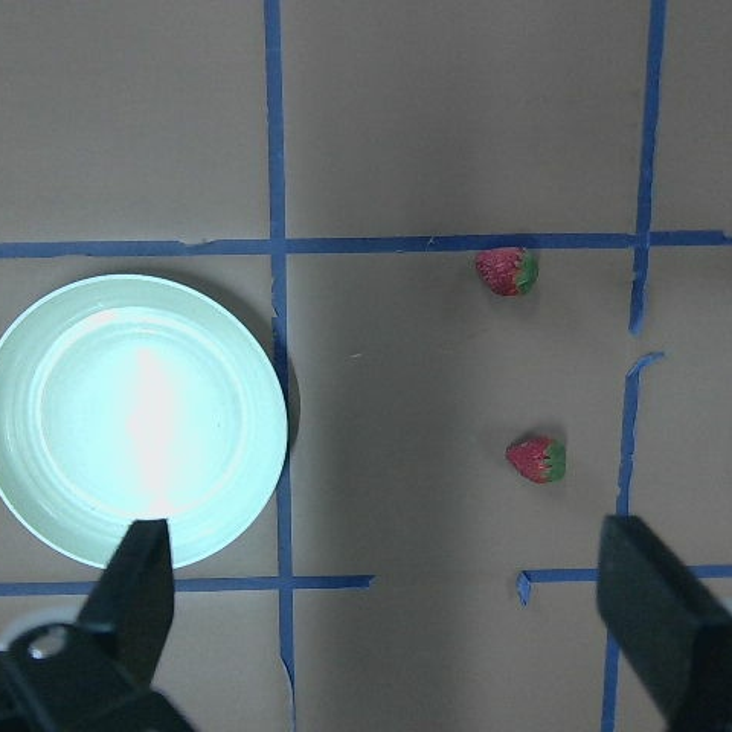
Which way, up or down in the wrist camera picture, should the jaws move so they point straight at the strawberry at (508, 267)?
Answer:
up
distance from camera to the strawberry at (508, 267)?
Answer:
about 0.437 meters
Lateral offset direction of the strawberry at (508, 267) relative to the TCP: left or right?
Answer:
right
